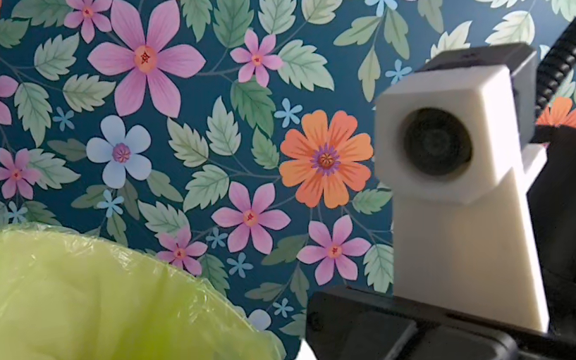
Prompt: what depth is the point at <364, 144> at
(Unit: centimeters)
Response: About 63.1 centimeters

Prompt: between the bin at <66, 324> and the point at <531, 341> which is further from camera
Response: The bin at <66, 324>

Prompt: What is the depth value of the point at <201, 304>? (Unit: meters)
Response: About 0.425 meters

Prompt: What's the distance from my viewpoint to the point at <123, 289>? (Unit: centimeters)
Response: About 43.3 centimeters

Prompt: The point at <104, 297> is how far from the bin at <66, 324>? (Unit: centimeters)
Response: About 4.3 centimeters

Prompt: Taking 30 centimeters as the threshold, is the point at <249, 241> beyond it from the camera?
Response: Yes

